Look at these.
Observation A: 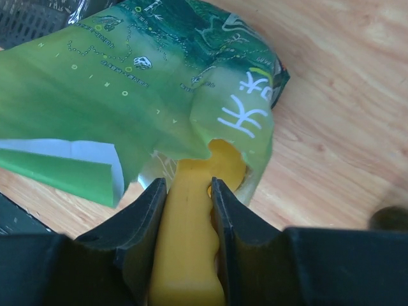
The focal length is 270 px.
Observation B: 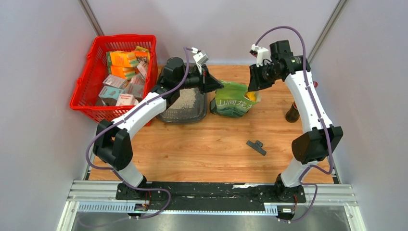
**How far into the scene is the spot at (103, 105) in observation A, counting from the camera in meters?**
Around 0.173 m.

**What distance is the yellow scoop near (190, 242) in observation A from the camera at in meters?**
Around 0.092 m.

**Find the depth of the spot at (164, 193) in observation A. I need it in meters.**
Around 0.125 m.

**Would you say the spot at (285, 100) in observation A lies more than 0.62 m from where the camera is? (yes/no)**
No.

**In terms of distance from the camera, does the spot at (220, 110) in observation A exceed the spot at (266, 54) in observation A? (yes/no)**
No.

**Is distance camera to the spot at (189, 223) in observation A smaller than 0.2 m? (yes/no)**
Yes.

